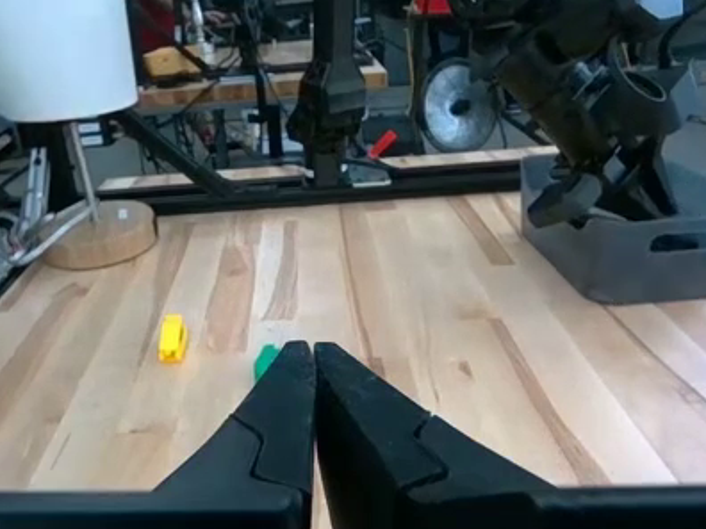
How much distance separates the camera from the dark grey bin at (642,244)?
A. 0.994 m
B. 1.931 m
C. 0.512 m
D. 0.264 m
C
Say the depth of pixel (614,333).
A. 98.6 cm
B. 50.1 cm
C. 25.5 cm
B
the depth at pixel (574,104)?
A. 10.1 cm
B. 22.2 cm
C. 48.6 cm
C
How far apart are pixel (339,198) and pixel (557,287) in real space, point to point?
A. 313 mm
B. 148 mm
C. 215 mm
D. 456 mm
A
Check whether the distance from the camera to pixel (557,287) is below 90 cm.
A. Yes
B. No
A
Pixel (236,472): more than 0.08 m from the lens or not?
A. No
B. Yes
A
